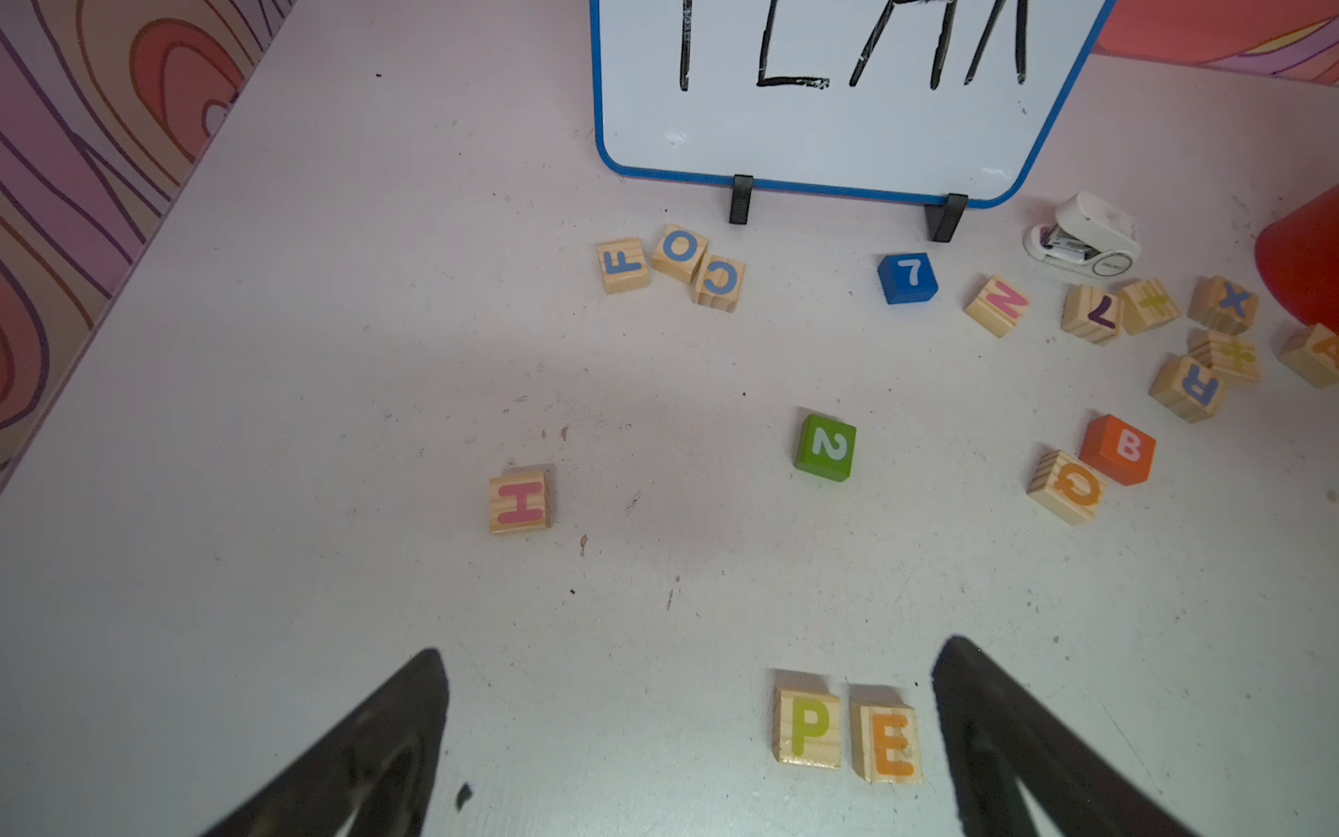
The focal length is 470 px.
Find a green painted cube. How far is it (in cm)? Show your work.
Position in the image: (825, 455)
Edges: (819, 476), (834, 420)
Size in the image = √((834 − 819)² + (476 − 420)²) = 58 px
Real size ≈ 3.3 cm
Depth = focal length × real size / size in the image = 470 × 3.3 / 58 = 26.7 cm
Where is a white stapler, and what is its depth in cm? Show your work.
Position in the image: (1090, 242)
Edges: (1056, 221), (1132, 265)
Size in the image = √((1132 − 1056)² + (265 − 221)²) = 88 px
Real size ≈ 6.2 cm
Depth = focal length × real size / size in the image = 470 × 6.2 / 88 = 33.1 cm
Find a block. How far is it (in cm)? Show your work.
Position in the image: (1118, 448)
Edges: (1105, 475), (1132, 426)
Size in the image = √((1132 − 1105)² + (475 − 426)²) = 56 px
Real size ≈ 3.4 cm
Depth = focal length × real size / size in the image = 470 × 3.4 / 56 = 28.5 cm
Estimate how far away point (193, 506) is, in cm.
26.4
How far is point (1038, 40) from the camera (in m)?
0.278
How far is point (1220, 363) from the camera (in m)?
0.310
